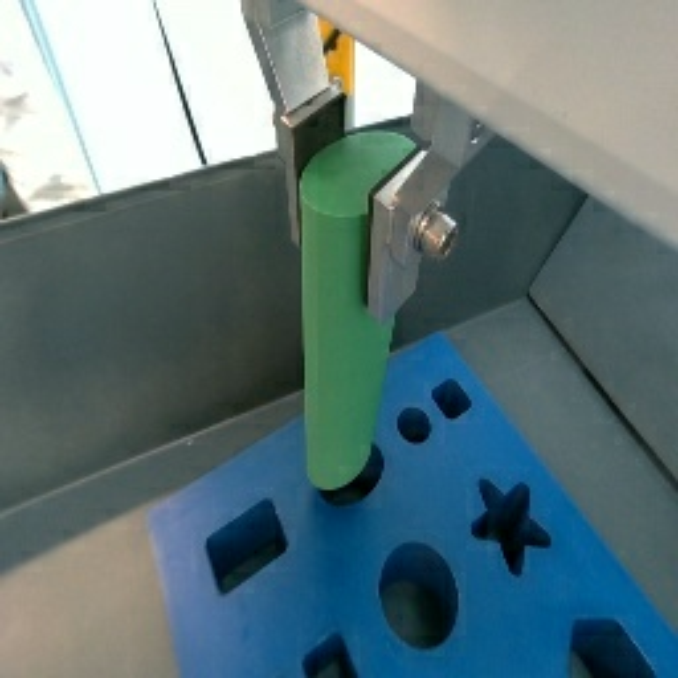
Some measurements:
The camera sees the spot at 533,599 at a depth of 8.8 inches.
The distance between the lens and the spot at 536,615 is 8.6 inches.
The spot at 48,395 is at a depth of 11.0 inches.
Of the spot at 536,636 and the spot at 35,356, the one with the larger depth is the spot at 35,356.
In the real scene, the spot at 35,356 and the spot at 536,615 are separated by 12.7 inches, point to point.
Between the spot at 48,395 and the spot at 533,599, the distance is 12.5 inches.
The range from the camera to the spot at 440,631 is 9.9 inches.
